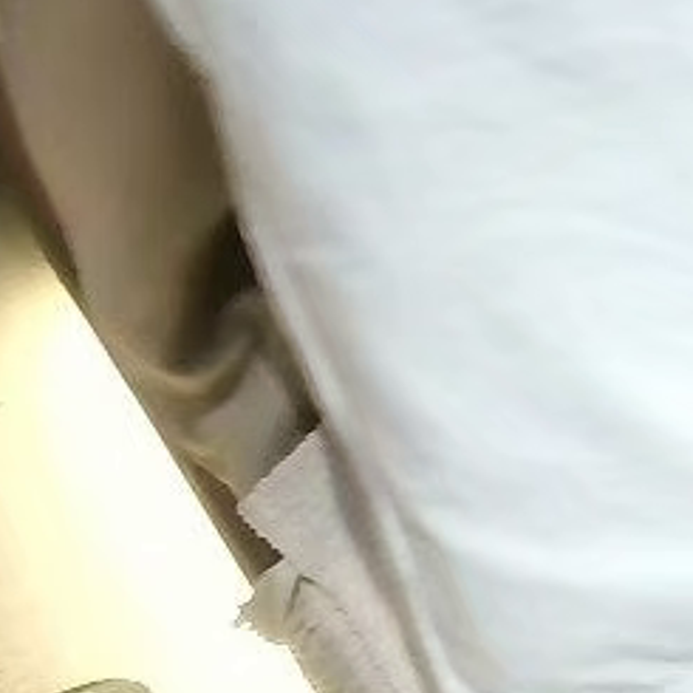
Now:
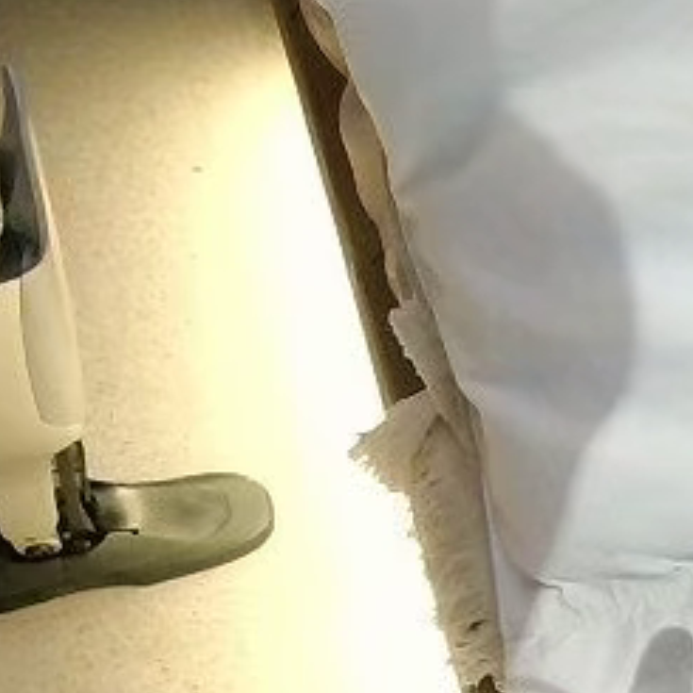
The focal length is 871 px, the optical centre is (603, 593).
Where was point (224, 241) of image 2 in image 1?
[42, 463]
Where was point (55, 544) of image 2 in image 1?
out of view
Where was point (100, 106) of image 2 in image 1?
out of view
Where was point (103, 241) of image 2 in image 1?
out of view
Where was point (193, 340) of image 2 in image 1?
[37, 562]
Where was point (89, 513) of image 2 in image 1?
out of view
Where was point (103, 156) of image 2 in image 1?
out of view
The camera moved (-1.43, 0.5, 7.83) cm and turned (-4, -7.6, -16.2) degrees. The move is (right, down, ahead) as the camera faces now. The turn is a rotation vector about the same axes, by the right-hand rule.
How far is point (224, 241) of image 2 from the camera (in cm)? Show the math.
Same point in image 1: (42, 463)
Lens distortion: small
With the camera's turn undone = (42, 463) rotated by (4, 7.6, 16.2) degrees = (246, 283)
Shift in y = 283 - 241 = 42 px
Pixels from centre = 283 - 593 = -310 px
Depth = (focal length × move down - pixels from centre × move ahead) / shift = (871 × 0.5 - (-310) × 7.83) / 42 = (435.5 - (-2427.3)) / 42 = 2862.8 / 42 = 68.2 cm
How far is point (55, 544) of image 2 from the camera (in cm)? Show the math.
Same point in image 1: out of view, so can't triangulate
Depth by eye ≈ 51.4 cm
